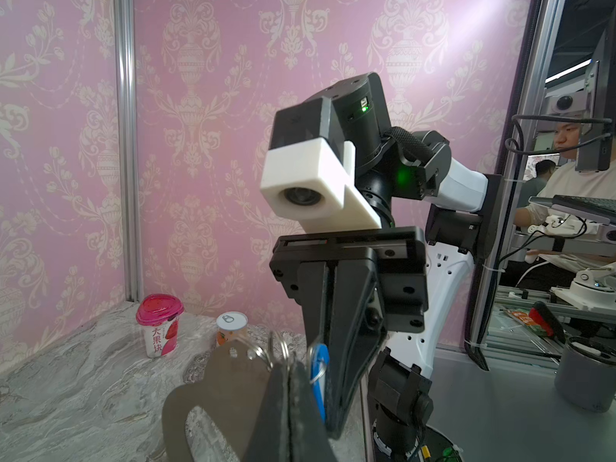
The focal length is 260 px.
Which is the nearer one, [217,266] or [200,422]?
[200,422]

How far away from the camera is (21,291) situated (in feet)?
1.69

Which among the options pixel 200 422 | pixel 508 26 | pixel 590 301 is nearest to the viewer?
pixel 200 422

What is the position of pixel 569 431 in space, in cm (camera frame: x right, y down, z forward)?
(48.2, 34.7, 52.6)

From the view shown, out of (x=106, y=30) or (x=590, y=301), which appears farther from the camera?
(x=590, y=301)

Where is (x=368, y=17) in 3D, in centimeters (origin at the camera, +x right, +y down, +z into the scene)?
(14.0, -47.1, 61.5)

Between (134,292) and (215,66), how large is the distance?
2.290 feet

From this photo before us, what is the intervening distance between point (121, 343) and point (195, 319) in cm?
18.0

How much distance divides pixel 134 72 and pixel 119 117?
0.414 feet

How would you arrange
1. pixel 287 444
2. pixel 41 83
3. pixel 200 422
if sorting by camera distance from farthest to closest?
pixel 41 83
pixel 200 422
pixel 287 444

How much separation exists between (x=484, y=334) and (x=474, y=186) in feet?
1.54

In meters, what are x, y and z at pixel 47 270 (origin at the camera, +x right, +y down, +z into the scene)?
(-0.613, 0.085, 0.564)

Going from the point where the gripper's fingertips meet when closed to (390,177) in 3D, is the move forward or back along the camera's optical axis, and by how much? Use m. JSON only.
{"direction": "forward", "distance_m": 0.166}

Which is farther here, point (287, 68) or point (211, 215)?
point (211, 215)

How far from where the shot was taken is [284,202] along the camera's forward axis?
13.4cm

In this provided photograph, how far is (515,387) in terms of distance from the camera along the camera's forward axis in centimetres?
61.8

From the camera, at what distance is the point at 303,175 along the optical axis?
0.365 feet

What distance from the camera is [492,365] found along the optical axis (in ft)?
2.24

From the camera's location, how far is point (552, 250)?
0.64m

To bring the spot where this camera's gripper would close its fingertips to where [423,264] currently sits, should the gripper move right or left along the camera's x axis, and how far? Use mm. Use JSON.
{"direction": "right", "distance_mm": 76}

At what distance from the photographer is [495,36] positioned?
0.59 meters

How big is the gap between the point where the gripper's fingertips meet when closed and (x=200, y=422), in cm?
47.1

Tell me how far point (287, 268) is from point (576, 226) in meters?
0.77

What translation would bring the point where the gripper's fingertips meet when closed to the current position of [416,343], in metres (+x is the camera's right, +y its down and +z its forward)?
(0.171, 0.111, 0.317)

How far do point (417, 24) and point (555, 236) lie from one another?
55.2 centimetres

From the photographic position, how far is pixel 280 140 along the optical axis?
0.12 metres

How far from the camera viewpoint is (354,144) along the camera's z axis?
20.5 centimetres
